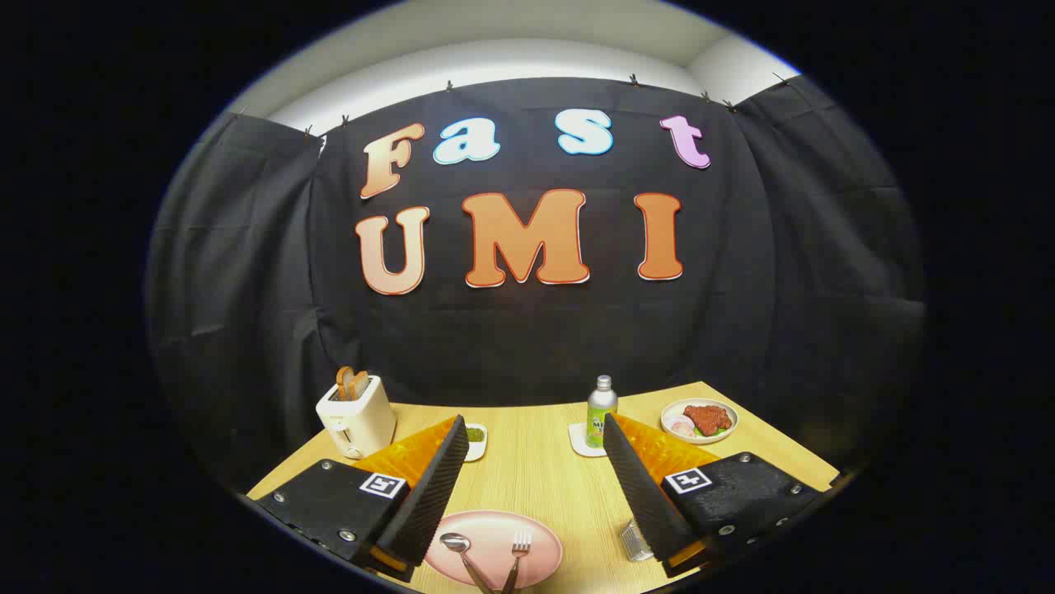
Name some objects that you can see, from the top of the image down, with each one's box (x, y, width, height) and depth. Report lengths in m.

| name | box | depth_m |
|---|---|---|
| orange letter | [360, 123, 64, 77] | 0.700 |
| orange letter | [463, 189, 126, 99] | 0.715 |
| orange letter | [635, 193, 48, 87] | 0.726 |
| orange letter | [355, 207, 74, 88] | 0.733 |
| bread slice | [335, 366, 20, 35] | 0.462 |
| green bottle | [585, 375, 33, 74] | 0.456 |
| white toaster | [316, 375, 80, 85] | 0.391 |
| cooked meat | [684, 405, 48, 31] | 0.466 |
| small white dish | [568, 422, 39, 35] | 0.548 |

